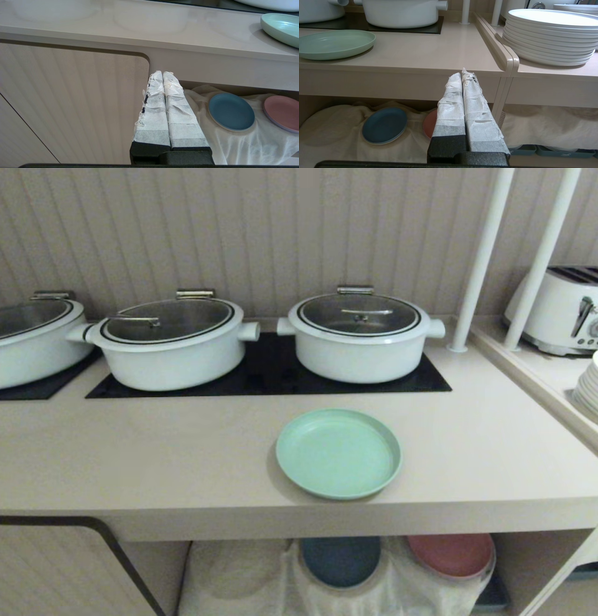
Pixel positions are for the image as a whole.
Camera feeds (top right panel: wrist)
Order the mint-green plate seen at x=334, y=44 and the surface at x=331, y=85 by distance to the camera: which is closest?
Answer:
the surface at x=331, y=85
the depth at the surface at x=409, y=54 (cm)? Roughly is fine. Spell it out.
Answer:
thirty-seven centimetres
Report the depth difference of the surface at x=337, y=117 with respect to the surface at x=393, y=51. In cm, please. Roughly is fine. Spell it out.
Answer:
thirty-three centimetres
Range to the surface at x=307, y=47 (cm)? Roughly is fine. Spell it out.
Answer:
thirty-nine centimetres
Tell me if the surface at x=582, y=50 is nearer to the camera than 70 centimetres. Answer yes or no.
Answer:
yes
